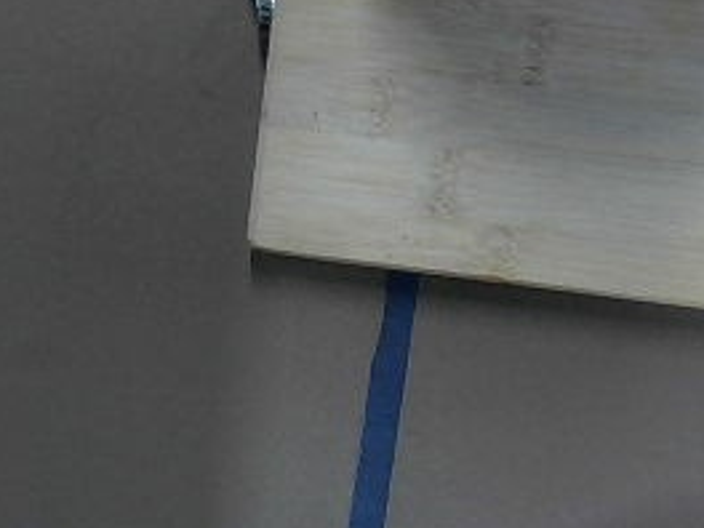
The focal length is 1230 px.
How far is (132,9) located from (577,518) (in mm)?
188

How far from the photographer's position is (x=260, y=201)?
335mm

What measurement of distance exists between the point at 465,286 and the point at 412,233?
0.02 m

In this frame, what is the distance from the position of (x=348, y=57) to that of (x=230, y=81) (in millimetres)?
35

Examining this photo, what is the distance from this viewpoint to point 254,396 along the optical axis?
0.35 m

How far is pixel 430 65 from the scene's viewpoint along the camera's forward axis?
329mm

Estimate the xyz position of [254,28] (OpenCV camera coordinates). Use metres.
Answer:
(-0.027, -0.066, 0.338)

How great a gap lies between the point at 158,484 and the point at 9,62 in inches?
4.92

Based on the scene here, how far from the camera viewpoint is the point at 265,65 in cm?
33.9

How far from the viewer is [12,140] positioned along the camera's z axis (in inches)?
13.58

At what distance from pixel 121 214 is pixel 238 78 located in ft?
0.17

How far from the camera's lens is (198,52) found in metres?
0.34

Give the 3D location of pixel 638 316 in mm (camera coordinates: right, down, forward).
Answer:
(79, 14, 341)

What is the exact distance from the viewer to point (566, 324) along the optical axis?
0.34 meters

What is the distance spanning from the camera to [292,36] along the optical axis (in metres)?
0.33

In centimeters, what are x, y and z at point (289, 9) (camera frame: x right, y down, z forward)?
(-1.7, -6.9, 32.9)

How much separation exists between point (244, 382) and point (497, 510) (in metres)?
0.08

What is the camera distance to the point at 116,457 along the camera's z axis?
13.88 inches
